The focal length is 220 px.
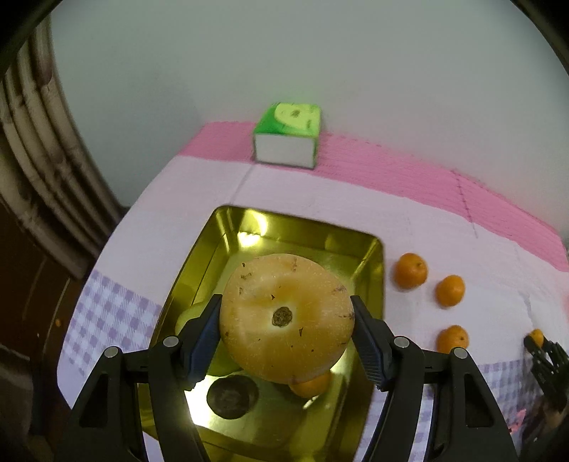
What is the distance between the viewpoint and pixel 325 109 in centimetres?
35.9

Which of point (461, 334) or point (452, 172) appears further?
point (452, 172)

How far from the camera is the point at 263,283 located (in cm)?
9.8

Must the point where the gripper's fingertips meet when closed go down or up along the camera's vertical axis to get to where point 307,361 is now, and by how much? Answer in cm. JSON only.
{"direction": "down", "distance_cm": 1.7}

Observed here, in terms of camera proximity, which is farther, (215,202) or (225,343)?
(215,202)

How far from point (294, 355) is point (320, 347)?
1.2cm

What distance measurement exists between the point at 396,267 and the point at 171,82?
557 millimetres

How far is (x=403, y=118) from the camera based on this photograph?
32.3 centimetres

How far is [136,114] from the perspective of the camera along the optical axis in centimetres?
42.5

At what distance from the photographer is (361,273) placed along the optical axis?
0.761ft

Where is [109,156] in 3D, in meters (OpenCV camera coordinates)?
(-0.663, -0.319, 0.583)

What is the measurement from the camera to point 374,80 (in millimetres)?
283

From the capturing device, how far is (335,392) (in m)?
0.162

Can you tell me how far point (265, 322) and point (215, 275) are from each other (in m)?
0.152

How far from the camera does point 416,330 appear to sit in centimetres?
19.4

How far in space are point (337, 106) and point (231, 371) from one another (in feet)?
1.414

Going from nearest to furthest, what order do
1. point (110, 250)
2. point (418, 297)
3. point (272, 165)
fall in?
point (418, 297) → point (110, 250) → point (272, 165)

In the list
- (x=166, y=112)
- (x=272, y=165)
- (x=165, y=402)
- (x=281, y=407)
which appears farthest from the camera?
(x=166, y=112)

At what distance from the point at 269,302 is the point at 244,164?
0.963 feet

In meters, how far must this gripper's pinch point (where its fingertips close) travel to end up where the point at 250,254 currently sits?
0.120

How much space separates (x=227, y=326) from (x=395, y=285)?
203mm

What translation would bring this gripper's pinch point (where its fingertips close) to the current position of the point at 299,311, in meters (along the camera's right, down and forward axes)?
(0.006, -0.005, -0.040)

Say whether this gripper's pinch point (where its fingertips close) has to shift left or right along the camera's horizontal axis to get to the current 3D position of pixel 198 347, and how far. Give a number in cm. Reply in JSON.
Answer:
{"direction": "left", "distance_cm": 3.4}

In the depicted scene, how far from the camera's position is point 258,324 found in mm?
88

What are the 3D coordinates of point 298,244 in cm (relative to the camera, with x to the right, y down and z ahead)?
(1.6, 0.4, 24.9)

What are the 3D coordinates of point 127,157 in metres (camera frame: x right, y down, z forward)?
(-0.553, -0.290, 0.578)

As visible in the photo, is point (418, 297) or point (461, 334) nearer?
point (461, 334)
